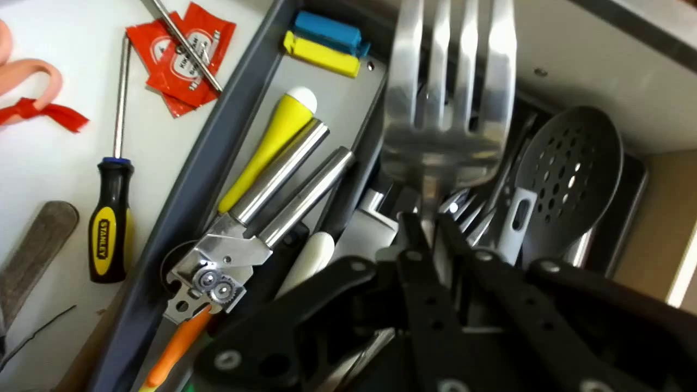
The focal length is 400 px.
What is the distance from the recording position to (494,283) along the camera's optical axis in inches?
4.16

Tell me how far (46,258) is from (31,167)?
73 mm

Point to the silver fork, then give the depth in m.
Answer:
(444, 158), 0.149 m

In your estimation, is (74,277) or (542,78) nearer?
(542,78)

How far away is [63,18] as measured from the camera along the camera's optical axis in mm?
312

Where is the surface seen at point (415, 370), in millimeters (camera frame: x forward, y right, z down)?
(73, 12, 32)

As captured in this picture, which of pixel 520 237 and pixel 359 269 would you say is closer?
pixel 359 269

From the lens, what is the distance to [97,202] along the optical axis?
321 mm

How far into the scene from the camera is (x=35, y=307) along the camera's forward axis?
1.041ft

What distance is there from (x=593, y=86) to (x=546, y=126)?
0.041 m

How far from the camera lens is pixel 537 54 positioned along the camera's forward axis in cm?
27.5

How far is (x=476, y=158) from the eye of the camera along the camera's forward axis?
0.149 meters

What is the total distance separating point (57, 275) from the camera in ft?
1.047

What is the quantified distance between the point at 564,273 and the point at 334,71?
10.19 inches

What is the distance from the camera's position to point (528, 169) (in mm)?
321

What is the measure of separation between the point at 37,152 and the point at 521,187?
0.384 metres

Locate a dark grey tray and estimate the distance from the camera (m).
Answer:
(195, 158), 0.281 m

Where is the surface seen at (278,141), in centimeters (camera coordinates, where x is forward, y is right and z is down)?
(30.5, -5.5, -4.3)
